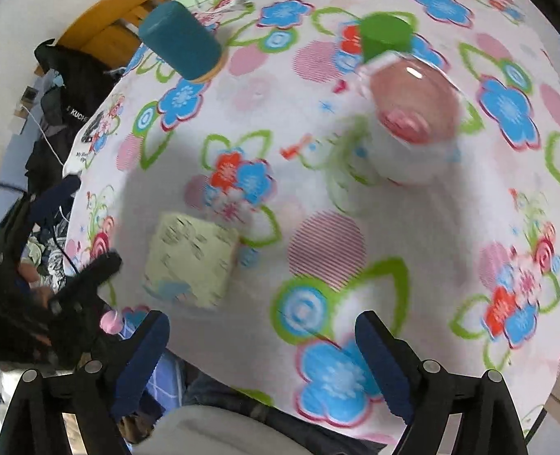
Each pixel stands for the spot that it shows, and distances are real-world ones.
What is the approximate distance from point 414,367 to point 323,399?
5.29 inches

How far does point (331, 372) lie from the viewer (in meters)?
0.170

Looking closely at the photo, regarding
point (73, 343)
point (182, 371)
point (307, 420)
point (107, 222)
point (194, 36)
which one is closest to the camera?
point (73, 343)

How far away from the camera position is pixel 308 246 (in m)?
0.193

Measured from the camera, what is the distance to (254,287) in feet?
0.663

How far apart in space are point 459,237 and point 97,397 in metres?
0.222

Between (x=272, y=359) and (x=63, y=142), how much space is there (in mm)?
1069

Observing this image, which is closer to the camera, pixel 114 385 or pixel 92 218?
pixel 114 385

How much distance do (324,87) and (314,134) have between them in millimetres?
54

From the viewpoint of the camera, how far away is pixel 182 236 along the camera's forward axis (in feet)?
0.540

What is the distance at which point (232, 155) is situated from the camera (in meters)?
0.228

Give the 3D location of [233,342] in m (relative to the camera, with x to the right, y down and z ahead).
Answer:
(-0.039, 0.099, 0.200)

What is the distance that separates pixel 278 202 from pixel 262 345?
0.118m

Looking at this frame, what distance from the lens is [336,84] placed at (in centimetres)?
20.4

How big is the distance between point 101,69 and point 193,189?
958mm

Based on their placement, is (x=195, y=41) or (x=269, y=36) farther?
(x=269, y=36)

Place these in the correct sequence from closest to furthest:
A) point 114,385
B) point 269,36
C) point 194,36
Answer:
point 114,385 < point 194,36 < point 269,36

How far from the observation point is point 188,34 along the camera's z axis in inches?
7.61

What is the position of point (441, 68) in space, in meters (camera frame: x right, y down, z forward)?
(0.159, -0.157, 0.171)

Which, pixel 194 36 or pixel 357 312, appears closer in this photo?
pixel 357 312

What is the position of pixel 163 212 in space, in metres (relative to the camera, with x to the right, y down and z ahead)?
(-0.124, -0.018, 0.249)

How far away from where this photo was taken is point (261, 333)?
193 millimetres

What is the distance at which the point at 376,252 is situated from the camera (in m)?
0.175
